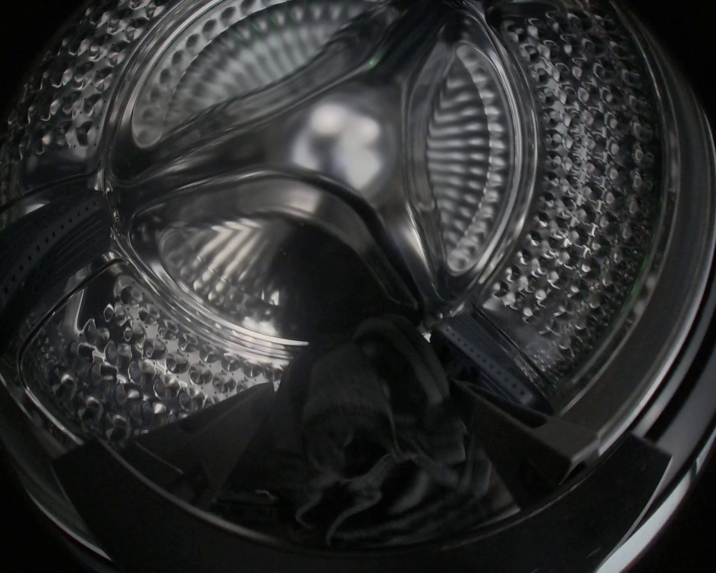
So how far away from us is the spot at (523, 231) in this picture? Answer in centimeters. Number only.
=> 20.2
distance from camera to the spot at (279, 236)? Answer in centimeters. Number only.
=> 17.6
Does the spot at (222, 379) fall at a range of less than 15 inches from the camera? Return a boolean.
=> True
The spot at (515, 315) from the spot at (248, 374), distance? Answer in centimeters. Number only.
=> 33.3
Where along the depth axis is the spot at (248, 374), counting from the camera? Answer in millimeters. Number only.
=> 200
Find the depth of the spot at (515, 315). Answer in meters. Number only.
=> 0.198
